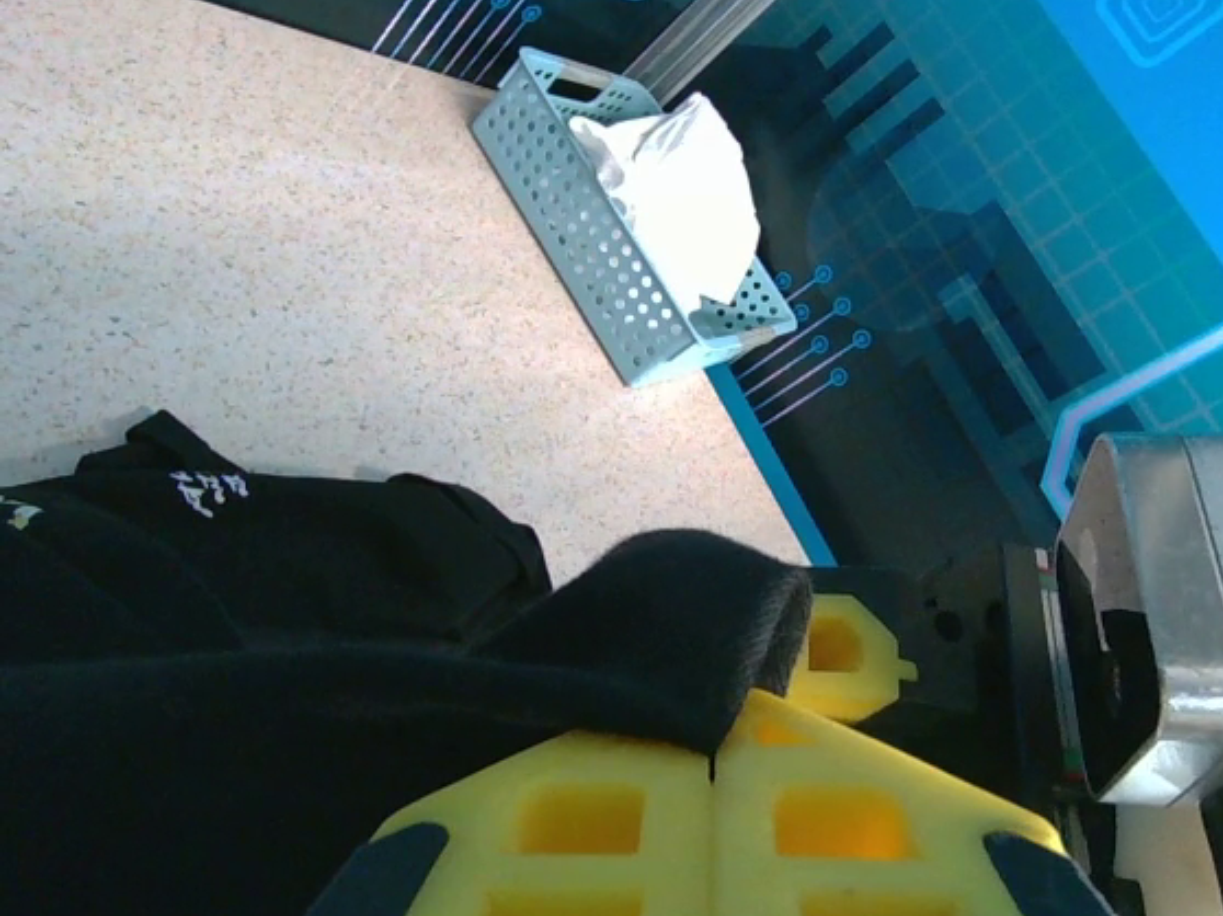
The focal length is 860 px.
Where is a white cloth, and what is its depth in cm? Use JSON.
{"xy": [669, 169], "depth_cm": 77.4}
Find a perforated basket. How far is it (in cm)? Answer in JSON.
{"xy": [654, 345], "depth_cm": 67.8}
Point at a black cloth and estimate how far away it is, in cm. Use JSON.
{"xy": [211, 735], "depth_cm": 9.0}
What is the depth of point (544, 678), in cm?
8.1
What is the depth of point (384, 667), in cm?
8.7
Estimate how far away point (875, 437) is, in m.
0.81
